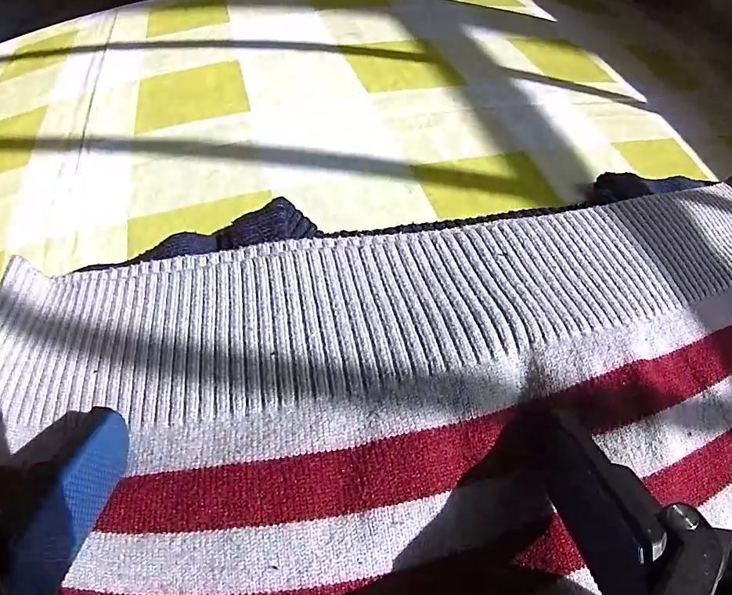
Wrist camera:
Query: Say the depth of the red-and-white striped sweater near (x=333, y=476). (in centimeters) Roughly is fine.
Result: 11 centimeters
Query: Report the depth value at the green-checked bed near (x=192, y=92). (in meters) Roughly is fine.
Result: 0.22 meters
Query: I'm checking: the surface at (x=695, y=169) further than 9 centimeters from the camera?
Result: yes
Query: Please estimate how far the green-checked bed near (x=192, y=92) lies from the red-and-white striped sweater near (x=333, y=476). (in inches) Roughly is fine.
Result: 8 inches
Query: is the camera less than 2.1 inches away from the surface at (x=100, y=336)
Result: no
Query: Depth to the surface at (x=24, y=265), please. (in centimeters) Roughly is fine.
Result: 13 centimeters
